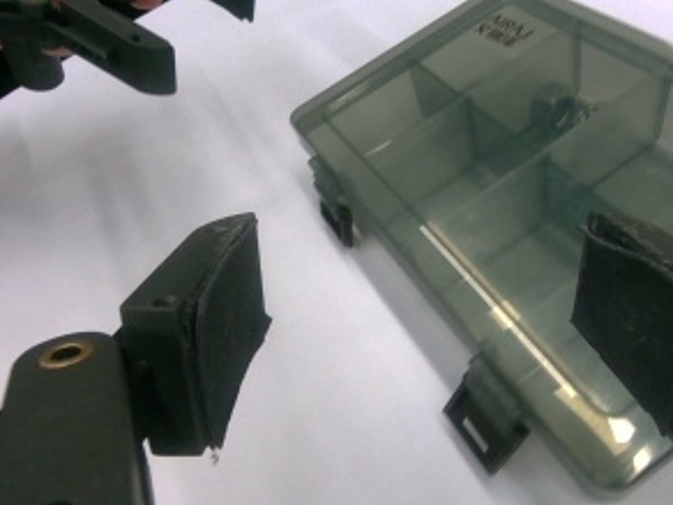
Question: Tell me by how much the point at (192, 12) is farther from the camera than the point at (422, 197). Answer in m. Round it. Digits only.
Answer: 0.22

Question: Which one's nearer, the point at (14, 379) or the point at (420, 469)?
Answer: point at (14, 379)

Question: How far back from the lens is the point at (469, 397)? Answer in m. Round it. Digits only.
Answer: 0.16

